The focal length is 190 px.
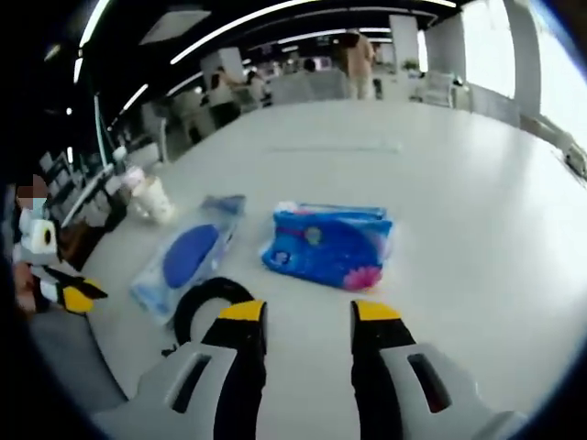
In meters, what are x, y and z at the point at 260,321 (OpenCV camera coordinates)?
(-0.019, 0.048, 0.078)

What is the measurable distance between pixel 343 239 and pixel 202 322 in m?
0.175

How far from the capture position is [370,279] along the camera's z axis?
16.0 cm

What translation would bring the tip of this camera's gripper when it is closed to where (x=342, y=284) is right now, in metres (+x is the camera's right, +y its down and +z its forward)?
(0.027, 0.009, 0.042)

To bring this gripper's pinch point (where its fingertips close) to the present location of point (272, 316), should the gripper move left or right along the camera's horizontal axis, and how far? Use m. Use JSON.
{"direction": "left", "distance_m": 0.038}

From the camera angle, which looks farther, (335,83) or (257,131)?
(335,83)

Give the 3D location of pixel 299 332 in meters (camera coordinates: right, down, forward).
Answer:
(-0.001, 0.102, 0.147)

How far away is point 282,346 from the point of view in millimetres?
139

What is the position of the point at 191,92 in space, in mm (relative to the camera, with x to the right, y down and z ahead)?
(-2312, -2591, 3006)

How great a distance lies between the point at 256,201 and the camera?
0.303 m

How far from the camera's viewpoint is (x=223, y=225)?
0.258 metres

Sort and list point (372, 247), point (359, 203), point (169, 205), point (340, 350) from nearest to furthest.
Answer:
point (340, 350), point (372, 247), point (359, 203), point (169, 205)

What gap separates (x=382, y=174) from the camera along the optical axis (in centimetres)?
29.4

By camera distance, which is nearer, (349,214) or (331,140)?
(349,214)

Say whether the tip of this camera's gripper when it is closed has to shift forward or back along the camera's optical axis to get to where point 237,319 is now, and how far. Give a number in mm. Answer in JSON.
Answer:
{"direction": "back", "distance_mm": 50}

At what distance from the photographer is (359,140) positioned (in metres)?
0.405

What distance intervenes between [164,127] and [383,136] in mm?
1460

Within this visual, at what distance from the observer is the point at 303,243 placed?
0.688ft

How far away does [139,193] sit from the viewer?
29.2cm

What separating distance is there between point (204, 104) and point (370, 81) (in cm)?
310.7

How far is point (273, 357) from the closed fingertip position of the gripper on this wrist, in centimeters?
7.4

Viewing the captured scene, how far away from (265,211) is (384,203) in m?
0.167

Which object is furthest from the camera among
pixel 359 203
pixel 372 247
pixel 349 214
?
pixel 359 203

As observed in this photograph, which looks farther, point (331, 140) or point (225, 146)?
point (225, 146)

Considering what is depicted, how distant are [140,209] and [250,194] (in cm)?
26.5

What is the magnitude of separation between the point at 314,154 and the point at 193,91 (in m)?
4.258

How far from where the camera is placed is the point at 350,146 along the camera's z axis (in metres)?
0.392
